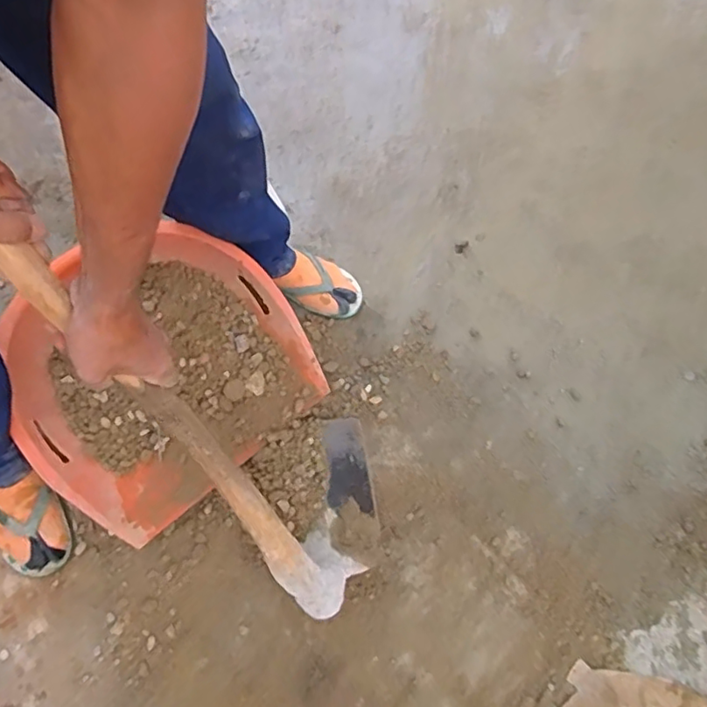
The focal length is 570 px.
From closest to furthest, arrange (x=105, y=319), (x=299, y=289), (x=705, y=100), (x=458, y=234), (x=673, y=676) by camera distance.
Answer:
1. (x=105, y=319)
2. (x=673, y=676)
3. (x=299, y=289)
4. (x=458, y=234)
5. (x=705, y=100)

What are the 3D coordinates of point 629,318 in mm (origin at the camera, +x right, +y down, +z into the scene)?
(484, -63, 1021)

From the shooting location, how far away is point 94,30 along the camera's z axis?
32.6 centimetres

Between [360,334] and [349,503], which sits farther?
[360,334]

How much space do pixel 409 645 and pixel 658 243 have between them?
32.45 inches

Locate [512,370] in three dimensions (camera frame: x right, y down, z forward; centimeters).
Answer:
(26.9, 2.8, 98.4)

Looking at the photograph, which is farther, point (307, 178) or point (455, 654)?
point (307, 178)

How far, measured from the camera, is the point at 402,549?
0.86m

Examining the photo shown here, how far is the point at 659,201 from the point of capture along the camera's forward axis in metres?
1.10

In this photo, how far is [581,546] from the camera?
864 mm

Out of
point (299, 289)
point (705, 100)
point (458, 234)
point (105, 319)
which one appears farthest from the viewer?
point (705, 100)

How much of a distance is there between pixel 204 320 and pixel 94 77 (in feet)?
1.96

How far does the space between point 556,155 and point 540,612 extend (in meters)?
0.87

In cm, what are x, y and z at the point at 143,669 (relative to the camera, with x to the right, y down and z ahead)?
(-28.7, 43.0, 78.8)

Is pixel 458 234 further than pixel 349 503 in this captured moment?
Yes

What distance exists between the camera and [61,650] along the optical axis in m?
0.80

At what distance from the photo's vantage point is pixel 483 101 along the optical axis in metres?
1.31

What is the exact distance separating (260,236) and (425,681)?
0.68m

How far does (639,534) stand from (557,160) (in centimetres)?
74.1

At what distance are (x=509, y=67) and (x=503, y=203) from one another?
16.35 inches

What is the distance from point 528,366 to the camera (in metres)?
0.98

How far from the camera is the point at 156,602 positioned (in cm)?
81.8

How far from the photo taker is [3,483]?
0.82 metres
